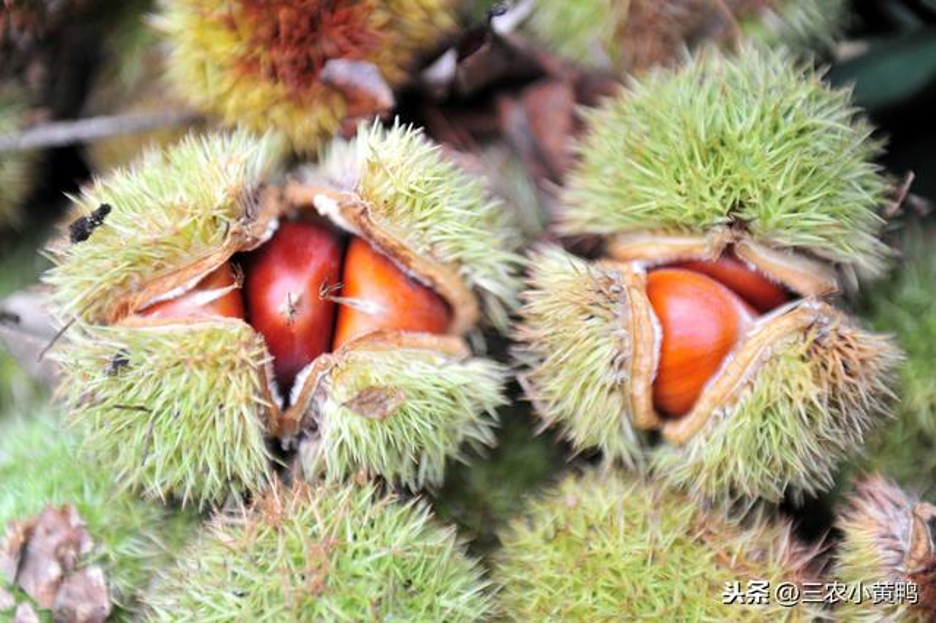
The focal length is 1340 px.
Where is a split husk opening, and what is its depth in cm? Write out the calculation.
Pixel: (318, 369)
Edges: (116, 301), (478, 316)
Apparent size = sqrt((478 - 116)^2 + (316 - 301)^2) = 362 px
Actual size: about 7.2 cm
Distance from the camera = focal length * actual size / apparent size = 1340 * 7.2 / 362 = 26.7 cm
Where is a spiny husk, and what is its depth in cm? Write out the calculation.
Pixel: (234, 359)
Edges: (63, 345), (511, 301)
Apparent size = sqrt((511 - 63)^2 + (345 - 301)^2) = 450 px
Actual size: about 8.8 cm
Distance from the camera = focal length * actual size / apparent size = 1340 * 8.8 / 450 = 26.2 cm
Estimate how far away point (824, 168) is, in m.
0.260
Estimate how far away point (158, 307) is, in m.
0.264
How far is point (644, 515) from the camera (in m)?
0.264
